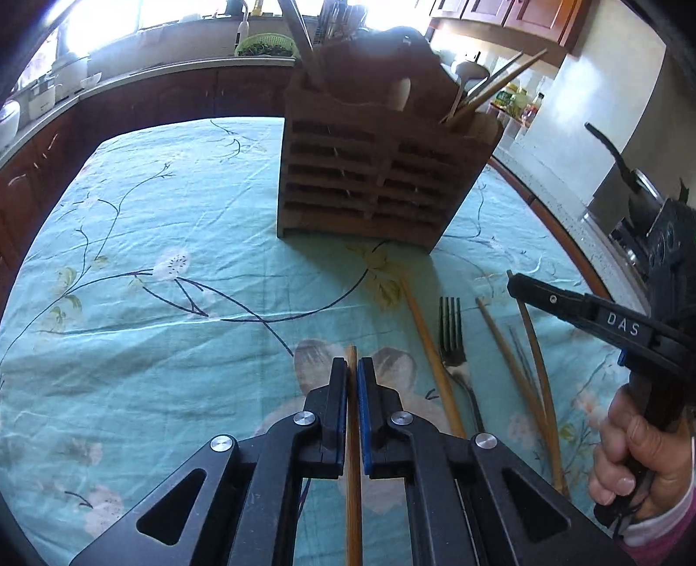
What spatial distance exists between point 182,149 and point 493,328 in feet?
1.37

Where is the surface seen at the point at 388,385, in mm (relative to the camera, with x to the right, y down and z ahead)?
(25, 64, 161)

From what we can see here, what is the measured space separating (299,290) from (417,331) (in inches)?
3.57

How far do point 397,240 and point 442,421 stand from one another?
6.11 inches

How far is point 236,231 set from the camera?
210 millimetres

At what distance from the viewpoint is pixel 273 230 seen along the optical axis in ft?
0.72

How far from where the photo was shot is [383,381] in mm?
163

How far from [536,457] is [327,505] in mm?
167

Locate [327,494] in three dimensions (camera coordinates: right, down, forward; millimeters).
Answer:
(-11, 110, 111)

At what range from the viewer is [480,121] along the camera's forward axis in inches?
6.77

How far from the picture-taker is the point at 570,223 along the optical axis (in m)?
0.37

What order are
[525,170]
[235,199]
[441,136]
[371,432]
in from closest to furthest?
1. [371,432]
2. [441,136]
3. [235,199]
4. [525,170]

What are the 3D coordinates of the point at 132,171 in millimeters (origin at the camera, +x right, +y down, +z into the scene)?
(-265, -142, 236)

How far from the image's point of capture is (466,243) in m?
0.28

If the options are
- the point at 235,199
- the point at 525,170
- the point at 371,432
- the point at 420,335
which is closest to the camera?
the point at 371,432

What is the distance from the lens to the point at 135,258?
0.17 meters

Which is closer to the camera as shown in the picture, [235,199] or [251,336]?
[251,336]

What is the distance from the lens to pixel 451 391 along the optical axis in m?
0.17

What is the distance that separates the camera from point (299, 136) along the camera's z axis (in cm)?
15.4

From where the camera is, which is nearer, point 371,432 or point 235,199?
point 371,432

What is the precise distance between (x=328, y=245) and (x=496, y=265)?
0.622ft

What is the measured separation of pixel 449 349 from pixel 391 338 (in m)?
0.05
